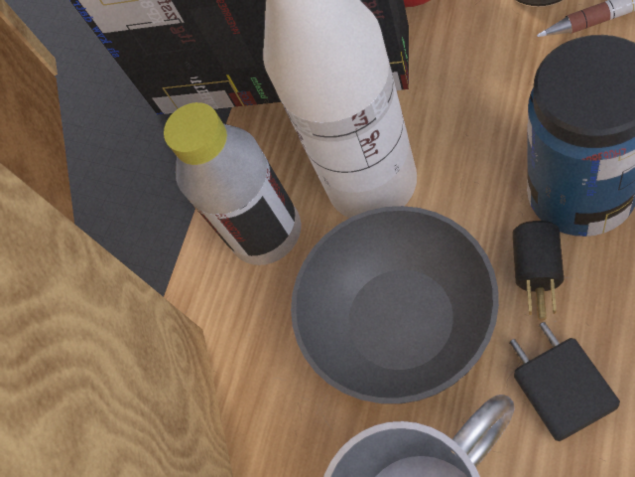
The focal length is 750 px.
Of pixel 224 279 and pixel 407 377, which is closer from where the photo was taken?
pixel 407 377

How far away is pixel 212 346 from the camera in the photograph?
0.469 metres

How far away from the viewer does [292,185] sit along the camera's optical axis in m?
0.504

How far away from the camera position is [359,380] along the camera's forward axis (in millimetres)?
422

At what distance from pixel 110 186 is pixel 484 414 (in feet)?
1.066

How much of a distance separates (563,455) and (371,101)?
210mm

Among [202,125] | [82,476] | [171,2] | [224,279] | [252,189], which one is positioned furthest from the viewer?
[224,279]

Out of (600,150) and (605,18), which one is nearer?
(600,150)

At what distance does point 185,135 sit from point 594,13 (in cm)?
28.6

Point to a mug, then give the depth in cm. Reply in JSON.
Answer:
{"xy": [424, 446], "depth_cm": 37.6}

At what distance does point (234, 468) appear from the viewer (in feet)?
1.420

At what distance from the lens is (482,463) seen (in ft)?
1.316

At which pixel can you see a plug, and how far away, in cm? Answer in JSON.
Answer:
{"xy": [538, 261], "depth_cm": 41.2}

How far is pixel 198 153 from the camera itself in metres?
0.382

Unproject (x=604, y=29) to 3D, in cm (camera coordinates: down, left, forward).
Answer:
(-13.8, -19.0, 49.6)

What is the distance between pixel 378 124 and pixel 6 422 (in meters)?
0.236

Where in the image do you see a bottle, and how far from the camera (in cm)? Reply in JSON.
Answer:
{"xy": [232, 185], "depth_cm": 40.3}

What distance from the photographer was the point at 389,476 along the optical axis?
1.332 feet

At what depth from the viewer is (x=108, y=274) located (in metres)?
0.357

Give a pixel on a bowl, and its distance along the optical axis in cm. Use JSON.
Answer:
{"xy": [395, 304], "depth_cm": 44.7}

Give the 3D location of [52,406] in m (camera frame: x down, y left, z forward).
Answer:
(0.060, 0.094, 0.265)
